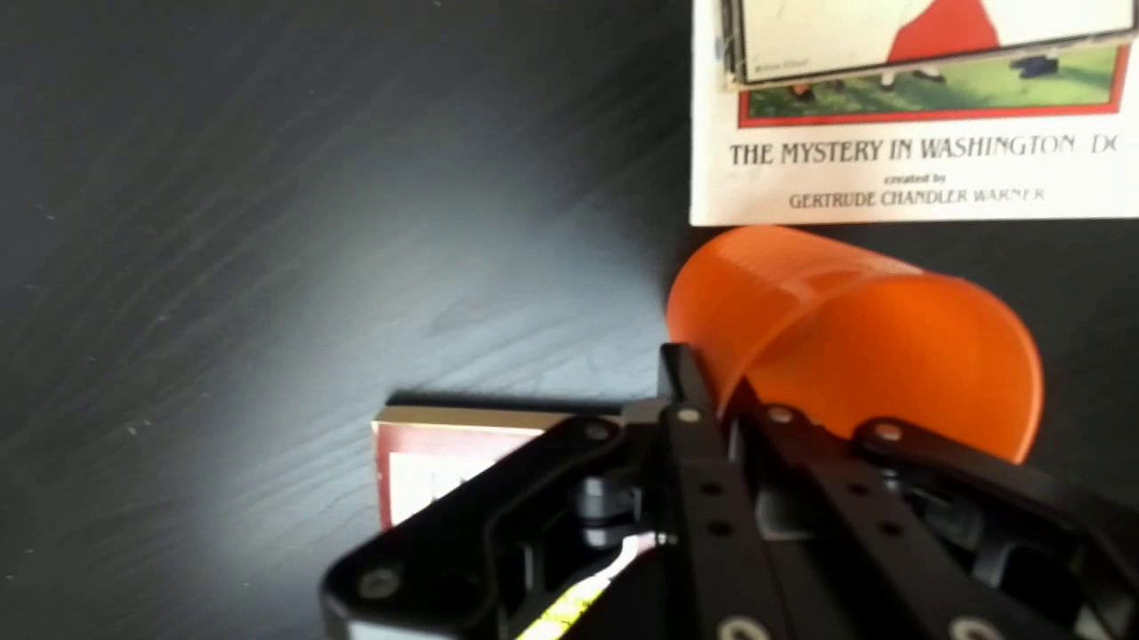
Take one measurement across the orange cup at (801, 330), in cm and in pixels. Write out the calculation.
Physical size ≈ 10.1 cm
Endpoints: (668, 306), (1042, 375)
Size in pixels = √((1042 − 668)² + (375 − 306)²) = 380 px
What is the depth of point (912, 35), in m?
0.194
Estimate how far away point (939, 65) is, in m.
0.198
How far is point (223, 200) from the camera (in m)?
0.226
